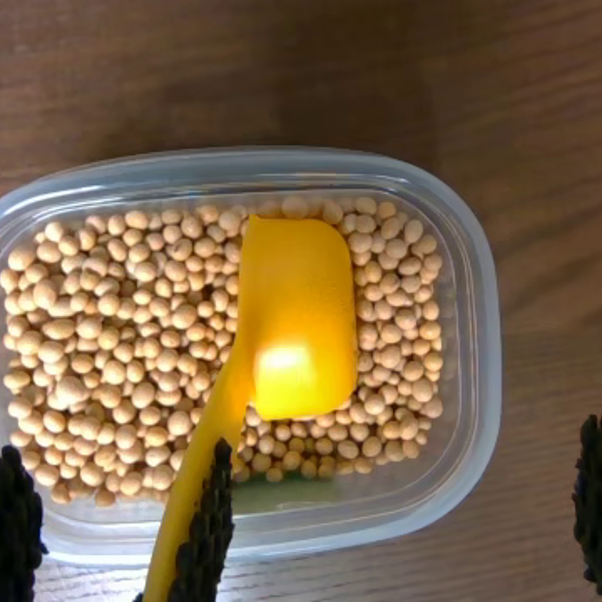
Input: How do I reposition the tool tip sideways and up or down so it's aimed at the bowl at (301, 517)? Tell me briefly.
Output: Shift 3 mm right and 59 mm down.
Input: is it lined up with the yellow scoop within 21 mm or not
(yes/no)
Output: Yes
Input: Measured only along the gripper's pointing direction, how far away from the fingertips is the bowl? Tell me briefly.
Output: 52 mm along the approach axis.
